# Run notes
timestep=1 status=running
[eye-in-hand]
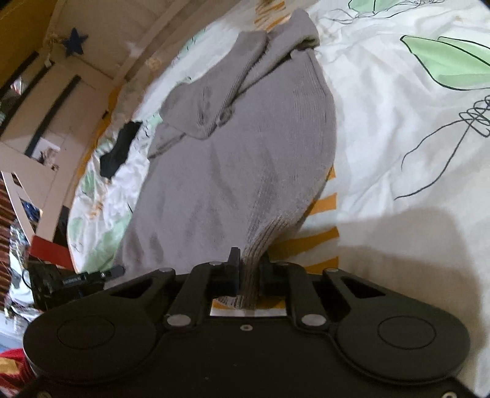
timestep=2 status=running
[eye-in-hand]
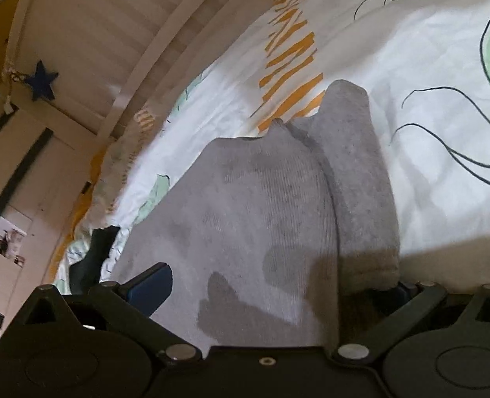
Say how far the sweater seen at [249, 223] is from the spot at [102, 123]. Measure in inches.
61.0
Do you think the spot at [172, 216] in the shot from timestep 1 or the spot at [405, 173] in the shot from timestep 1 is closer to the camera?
spot at [405, 173] in the shot from timestep 1
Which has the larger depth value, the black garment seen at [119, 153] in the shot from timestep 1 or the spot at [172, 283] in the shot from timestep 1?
black garment seen at [119, 153] in the shot from timestep 1
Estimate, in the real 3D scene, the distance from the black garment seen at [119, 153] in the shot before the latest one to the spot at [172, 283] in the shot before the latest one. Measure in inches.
32.3
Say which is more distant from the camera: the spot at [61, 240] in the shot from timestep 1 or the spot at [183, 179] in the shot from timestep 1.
spot at [61, 240] in the shot from timestep 1
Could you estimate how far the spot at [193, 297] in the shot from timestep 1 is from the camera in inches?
2.6
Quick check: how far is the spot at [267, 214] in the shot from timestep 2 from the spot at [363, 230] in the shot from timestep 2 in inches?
1.9
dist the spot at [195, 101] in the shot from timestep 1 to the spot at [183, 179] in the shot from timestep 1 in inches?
6.6
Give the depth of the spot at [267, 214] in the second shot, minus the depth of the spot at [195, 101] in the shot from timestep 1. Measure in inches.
-9.9
